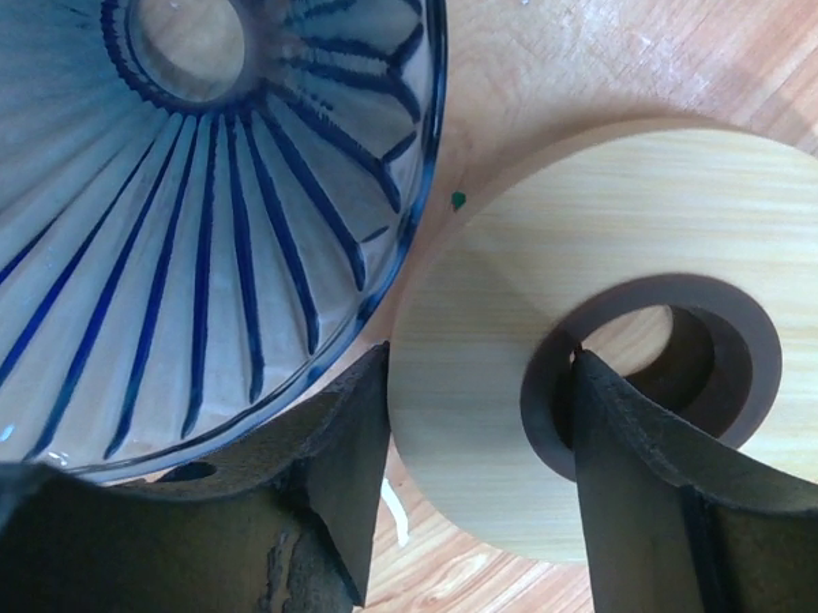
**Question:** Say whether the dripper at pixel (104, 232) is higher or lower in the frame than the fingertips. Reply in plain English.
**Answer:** The dripper at pixel (104, 232) is higher in the frame.

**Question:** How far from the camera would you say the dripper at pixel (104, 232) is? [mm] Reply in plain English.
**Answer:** Its depth is about 134 mm.

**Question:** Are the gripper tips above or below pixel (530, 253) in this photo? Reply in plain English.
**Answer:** In the photo, the gripper tips are below pixel (530, 253).

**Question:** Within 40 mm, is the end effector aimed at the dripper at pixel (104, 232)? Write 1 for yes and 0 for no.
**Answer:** 0

